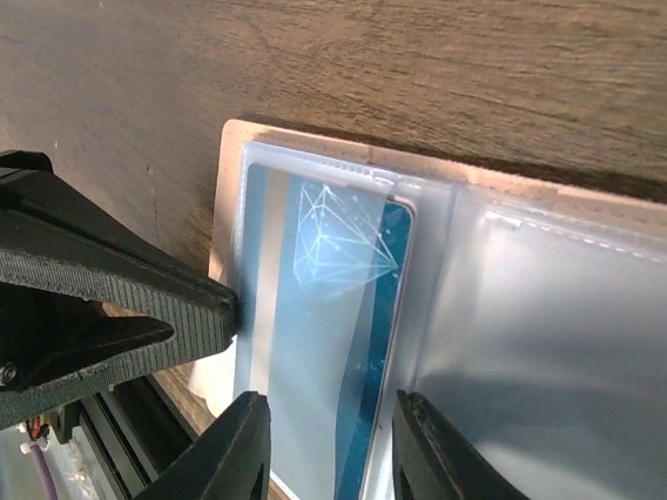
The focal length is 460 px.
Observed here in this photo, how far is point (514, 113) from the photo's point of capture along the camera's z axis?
8.3 centimetres

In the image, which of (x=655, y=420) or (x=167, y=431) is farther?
(x=167, y=431)

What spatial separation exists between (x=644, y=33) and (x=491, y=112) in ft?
0.08

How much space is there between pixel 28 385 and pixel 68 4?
21.7 cm

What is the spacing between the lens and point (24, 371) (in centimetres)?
13.2

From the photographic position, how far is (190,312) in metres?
0.12

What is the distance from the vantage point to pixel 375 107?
0.346ft

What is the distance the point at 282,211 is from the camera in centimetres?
11.6

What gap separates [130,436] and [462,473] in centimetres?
21.8

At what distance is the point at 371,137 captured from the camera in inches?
4.21

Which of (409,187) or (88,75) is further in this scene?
(88,75)

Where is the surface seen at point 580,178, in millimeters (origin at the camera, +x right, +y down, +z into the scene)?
(41, -12, 77)

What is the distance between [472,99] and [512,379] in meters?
0.05

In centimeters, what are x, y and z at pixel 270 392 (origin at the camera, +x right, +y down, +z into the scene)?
(-1.8, 4.0, 12.8)

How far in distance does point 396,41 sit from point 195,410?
0.15m

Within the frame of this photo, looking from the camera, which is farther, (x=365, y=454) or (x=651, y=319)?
(x=365, y=454)

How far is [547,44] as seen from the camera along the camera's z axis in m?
0.08

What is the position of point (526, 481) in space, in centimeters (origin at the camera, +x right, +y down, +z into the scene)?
(3.6, 4.4, 8.6)

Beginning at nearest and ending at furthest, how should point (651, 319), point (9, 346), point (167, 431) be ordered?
point (651, 319)
point (9, 346)
point (167, 431)

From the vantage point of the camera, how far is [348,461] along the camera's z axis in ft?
0.35

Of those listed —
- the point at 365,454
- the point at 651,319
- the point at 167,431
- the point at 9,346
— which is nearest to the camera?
the point at 651,319

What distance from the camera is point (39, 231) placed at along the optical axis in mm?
118

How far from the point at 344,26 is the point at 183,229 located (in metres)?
0.10
